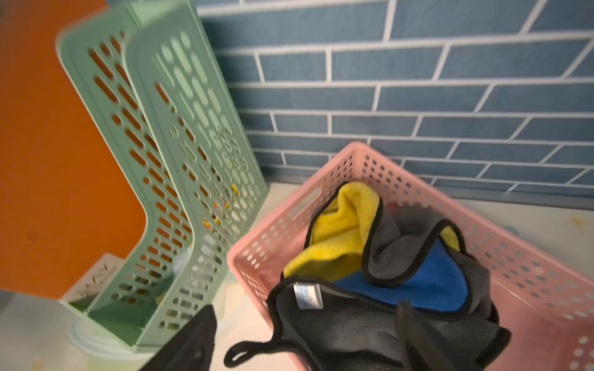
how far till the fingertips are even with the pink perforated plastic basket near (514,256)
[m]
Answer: About 0.124 m
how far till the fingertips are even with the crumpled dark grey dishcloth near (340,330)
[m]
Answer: About 0.080 m
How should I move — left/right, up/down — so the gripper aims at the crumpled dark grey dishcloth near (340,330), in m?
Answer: 0.044 m right, 0.142 m down
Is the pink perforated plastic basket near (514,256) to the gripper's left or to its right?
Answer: Right
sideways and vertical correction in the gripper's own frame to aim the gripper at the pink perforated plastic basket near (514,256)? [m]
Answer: 0.247 m right, 0.082 m down
